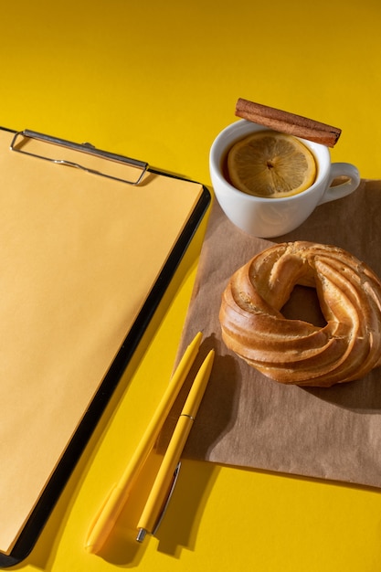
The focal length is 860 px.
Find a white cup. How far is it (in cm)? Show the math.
Position in the image: (280, 207)
Edges: (213, 184), (352, 191)
Apparent size = √((352 − 213)² + (191 − 184)²) = 139 px
Actual size ≈ 9.6 cm
Distance = focal length × actual size / apparent size = 860 × 9.6 / 139 = 59.4 cm
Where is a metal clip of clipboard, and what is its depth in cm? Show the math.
Position in the image: (79, 148)
Edges: (14, 137), (145, 172)
Apparent size = √((145 − 14)² + (172 − 137)²) = 136 px
Actual size ≈ 10.9 cm
Distance = focal length × actual size / apparent size = 860 × 10.9 / 136 = 68.9 cm
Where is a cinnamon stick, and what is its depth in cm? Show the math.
Position in the image: (288, 122)
Edges: (236, 106), (338, 138)
Apparent size = √((338 − 236)² + (138 − 106)²) = 107 px
Actual size ≈ 7.3 cm
Distance = focal length × actual size / apparent size = 860 × 7.3 / 107 = 58.7 cm
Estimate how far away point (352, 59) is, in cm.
75.0
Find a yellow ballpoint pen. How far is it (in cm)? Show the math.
Position in the image: (140, 454)
Edges: (89, 551), (200, 333)
Apparent size = √((200 − 89)² + (551 − 333)²) = 245 px
Actual size ≈ 14.6 cm
Distance = focal length × actual size / apparent size = 860 × 14.6 / 245 = 51.2 cm
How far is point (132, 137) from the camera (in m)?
0.714
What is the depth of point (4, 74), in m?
0.771
